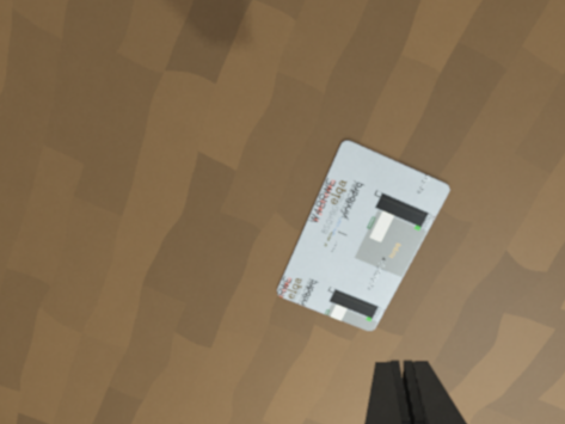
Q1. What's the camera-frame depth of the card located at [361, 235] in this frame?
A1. 20.4cm

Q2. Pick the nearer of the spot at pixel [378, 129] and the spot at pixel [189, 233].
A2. the spot at pixel [378, 129]

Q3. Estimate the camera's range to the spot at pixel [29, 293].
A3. 24.4cm

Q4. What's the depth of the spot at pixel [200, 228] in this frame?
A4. 21.7cm

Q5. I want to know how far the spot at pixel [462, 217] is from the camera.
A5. 19.4cm

